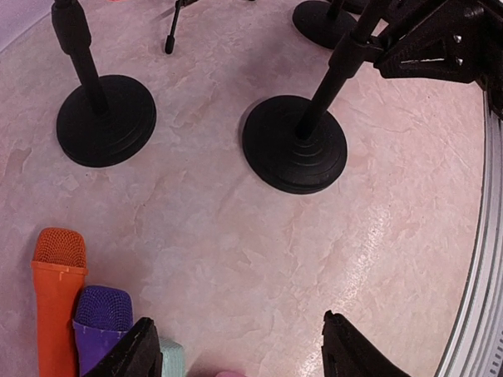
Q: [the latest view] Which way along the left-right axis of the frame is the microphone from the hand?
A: left
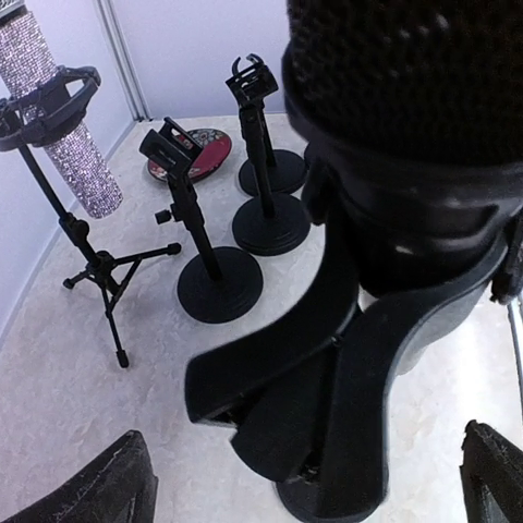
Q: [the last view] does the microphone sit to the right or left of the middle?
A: left
